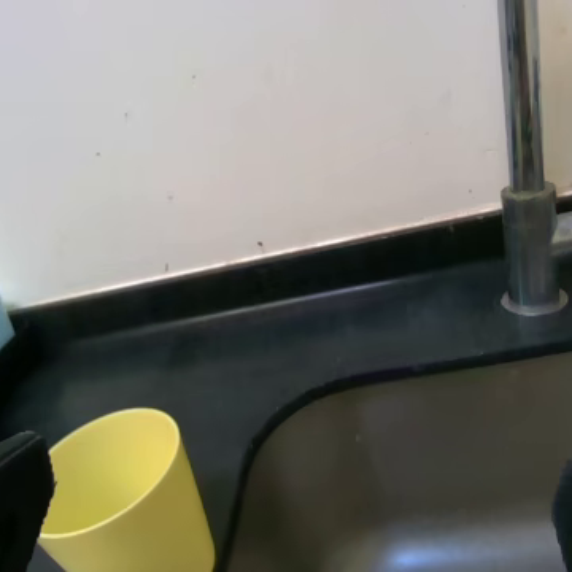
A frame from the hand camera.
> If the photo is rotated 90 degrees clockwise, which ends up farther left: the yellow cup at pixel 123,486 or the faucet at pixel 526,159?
the yellow cup
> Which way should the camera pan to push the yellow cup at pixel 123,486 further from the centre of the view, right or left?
right
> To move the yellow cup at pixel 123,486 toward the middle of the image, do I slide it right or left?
right
